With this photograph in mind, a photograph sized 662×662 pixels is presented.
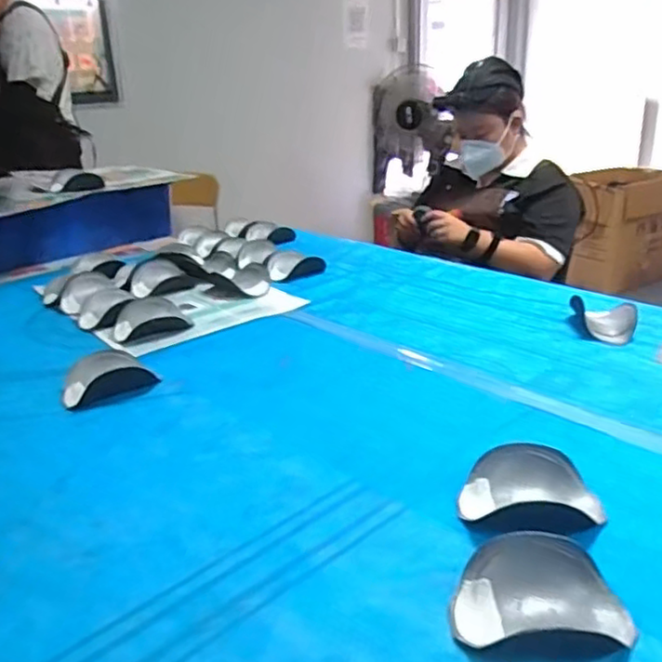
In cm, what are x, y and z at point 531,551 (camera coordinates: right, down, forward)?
(17.4, 19.2, 57.3)

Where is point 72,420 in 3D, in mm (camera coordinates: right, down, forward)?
(-365, 126, 931)

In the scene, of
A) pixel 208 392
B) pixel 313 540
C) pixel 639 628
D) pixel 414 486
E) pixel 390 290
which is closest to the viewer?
pixel 639 628

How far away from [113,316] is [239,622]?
831 millimetres

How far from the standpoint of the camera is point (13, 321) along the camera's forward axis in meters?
1.399

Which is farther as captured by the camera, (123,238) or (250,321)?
(123,238)

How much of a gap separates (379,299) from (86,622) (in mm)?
901

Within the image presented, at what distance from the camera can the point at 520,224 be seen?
1743 mm

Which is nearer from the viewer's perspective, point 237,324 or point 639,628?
point 639,628

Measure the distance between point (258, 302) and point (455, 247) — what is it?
0.613 m

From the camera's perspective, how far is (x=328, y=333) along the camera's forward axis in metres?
1.184

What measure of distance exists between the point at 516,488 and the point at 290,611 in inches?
10.81

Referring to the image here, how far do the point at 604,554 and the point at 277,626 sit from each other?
12.16 inches

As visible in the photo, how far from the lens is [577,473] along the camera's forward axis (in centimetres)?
70.8

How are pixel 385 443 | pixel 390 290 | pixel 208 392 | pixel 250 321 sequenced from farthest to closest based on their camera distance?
pixel 390 290 → pixel 250 321 → pixel 208 392 → pixel 385 443

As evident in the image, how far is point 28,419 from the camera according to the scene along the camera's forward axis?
966 mm

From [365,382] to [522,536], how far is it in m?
0.447

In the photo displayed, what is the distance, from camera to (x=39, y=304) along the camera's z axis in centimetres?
147.4

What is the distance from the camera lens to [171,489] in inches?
29.87

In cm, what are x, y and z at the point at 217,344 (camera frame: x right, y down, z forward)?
(-20.0, 2.4, 115.9)

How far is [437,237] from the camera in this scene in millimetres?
1714

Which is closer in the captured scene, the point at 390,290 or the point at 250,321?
the point at 250,321

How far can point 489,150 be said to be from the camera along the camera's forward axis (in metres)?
1.829
